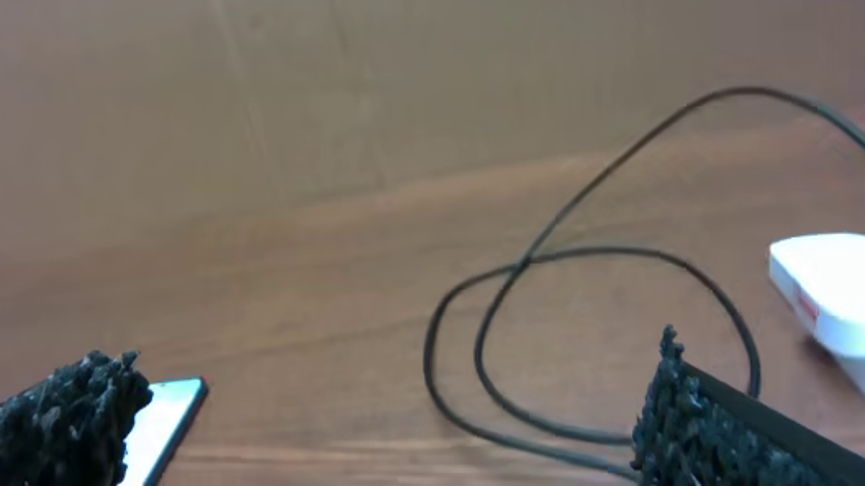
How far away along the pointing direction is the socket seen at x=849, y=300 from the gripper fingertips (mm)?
~140 millimetres
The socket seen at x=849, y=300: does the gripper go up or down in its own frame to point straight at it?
Down
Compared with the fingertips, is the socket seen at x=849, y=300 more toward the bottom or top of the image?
Top
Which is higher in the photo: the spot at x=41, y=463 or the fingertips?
The fingertips
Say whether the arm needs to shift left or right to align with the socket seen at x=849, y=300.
Right
